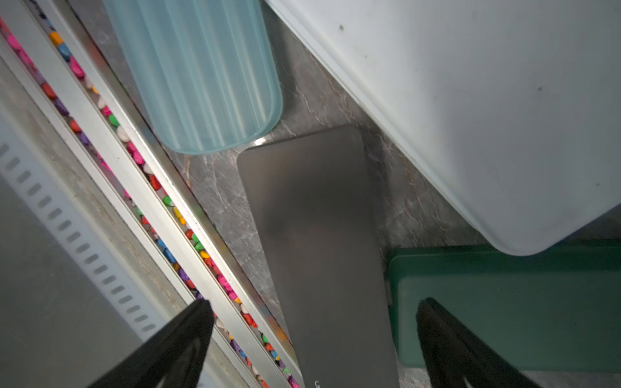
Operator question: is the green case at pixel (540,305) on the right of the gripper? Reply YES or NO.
YES
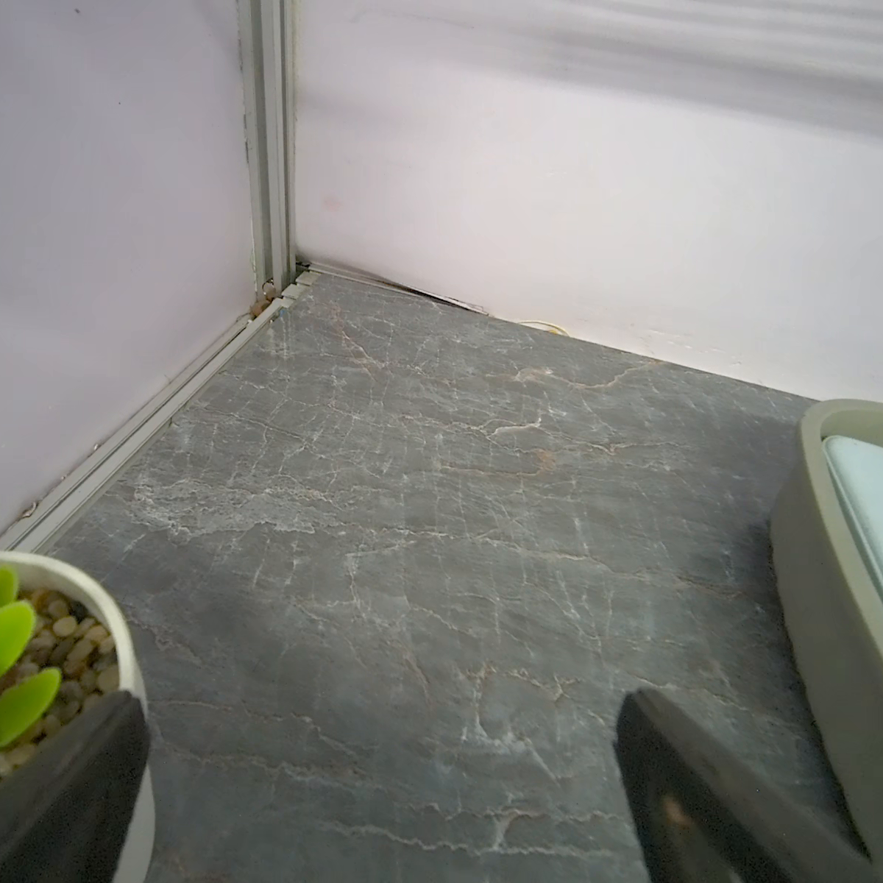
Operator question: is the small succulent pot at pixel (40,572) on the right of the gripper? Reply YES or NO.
NO
